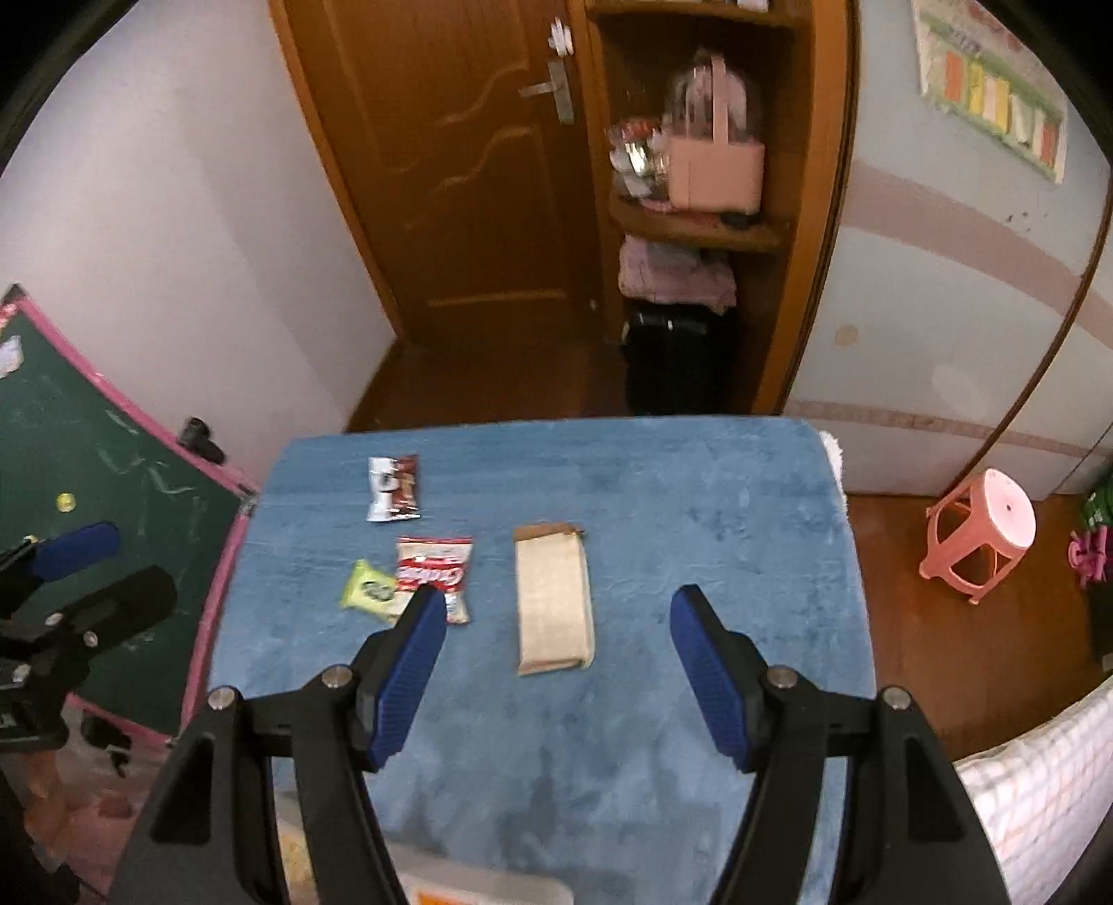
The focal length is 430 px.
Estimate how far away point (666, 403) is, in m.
1.170
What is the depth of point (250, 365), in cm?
89.5
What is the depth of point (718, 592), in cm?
32.8
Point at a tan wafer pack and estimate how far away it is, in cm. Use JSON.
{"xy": [554, 599], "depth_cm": 33.4}
